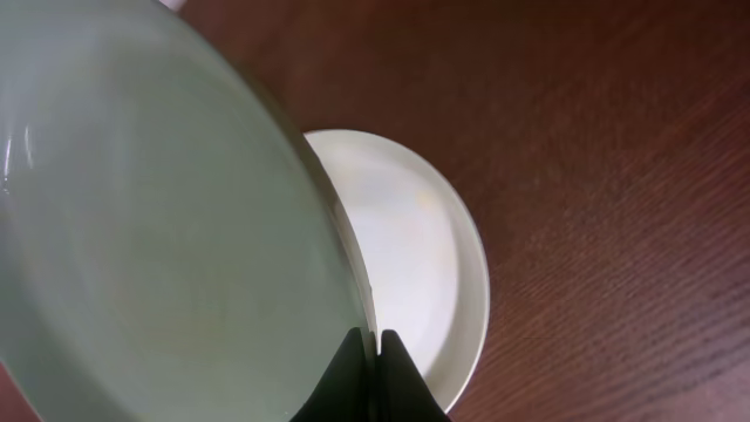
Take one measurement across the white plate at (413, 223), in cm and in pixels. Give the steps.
Actual size ≈ 14.3 cm
Opposite edges: (373, 135), (467, 384)
Size in pixels = √((467 - 373)² + (384 - 135)²) = 266 px
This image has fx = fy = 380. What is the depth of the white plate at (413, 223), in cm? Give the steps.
Depth = focal length × actual size / size in pixels = 380 × 14.3 / 266 = 20.4 cm
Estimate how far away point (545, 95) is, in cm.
20.9
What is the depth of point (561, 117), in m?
0.204
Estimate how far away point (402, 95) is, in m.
0.239
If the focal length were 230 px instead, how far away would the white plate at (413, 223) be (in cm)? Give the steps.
Depth = focal length × actual size / size in pixels = 230 × 14.3 / 266 = 12.4 cm
